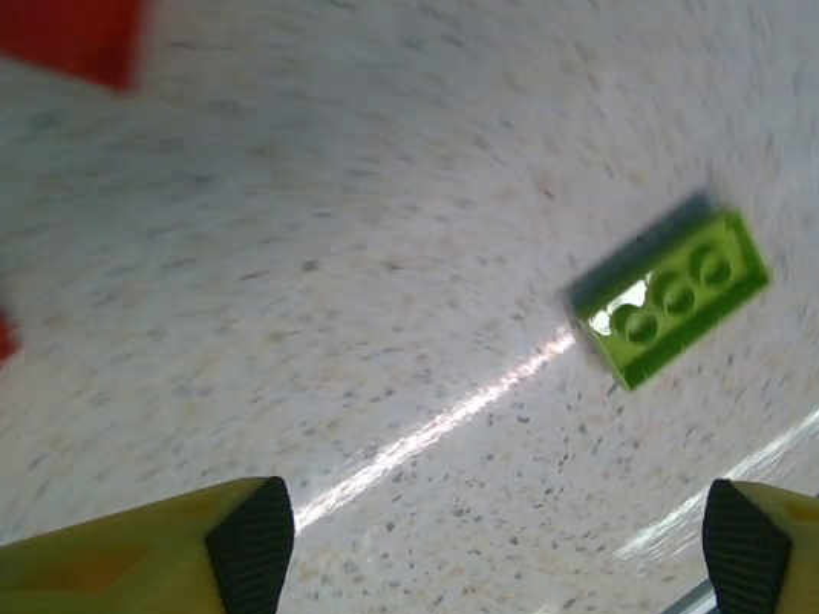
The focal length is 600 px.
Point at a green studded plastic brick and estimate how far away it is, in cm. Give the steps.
Location: (662, 307)
Endpoints: (600, 350), (755, 247)
Apparent span = √((755 − 600)² + (350 − 247)²) = 186 px
Real span ≈ 6.3 cm
Depth = focal length × real span ÷ apparent span = 600 × 6.3 ÷ 186 = 20.3 cm
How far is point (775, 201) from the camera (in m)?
0.213
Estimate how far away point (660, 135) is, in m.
0.196
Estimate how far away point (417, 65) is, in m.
0.171
